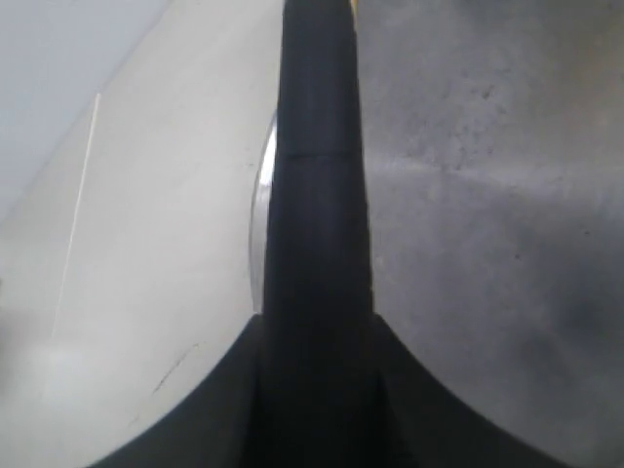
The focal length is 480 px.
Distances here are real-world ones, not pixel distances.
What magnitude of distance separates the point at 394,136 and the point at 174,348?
20.6cm

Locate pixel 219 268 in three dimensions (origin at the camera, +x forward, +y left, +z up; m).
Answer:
(0.282, 0.053, -0.031)

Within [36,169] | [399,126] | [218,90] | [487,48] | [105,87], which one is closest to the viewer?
[487,48]

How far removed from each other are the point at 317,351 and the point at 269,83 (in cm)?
22.8

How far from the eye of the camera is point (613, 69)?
12.6 cm

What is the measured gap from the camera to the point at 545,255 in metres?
0.130

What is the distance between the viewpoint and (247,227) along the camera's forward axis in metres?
0.268

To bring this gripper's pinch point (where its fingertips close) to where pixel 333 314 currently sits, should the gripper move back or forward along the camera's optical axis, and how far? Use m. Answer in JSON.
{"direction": "back", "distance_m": 0.036}

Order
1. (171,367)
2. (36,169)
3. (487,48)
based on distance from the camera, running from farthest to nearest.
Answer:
(36,169) > (171,367) > (487,48)

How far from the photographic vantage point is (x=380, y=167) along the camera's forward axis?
0.186m

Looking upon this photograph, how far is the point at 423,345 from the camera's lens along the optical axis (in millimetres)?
153

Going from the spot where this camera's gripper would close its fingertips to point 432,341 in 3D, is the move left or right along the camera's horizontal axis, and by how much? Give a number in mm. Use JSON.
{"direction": "right", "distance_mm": 37}

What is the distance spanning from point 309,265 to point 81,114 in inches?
30.45

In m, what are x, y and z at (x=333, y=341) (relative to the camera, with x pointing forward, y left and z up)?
(0.083, -0.004, -0.022)

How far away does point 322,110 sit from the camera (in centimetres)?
9.8

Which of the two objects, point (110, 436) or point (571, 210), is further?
point (110, 436)

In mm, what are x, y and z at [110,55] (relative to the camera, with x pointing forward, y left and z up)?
(606, 249, 201)

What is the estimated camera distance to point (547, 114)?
139 mm

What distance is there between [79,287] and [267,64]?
14.76 inches

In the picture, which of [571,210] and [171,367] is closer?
[571,210]

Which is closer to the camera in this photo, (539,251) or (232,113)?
(539,251)

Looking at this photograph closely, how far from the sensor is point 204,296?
0.952ft

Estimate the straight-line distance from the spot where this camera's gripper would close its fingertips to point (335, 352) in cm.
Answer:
3.9

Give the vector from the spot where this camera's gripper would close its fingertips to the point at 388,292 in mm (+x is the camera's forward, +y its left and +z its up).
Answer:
(50, -26, 6)

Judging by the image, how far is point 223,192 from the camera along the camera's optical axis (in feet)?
0.989

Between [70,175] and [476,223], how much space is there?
70.9cm

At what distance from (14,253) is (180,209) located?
0.869m
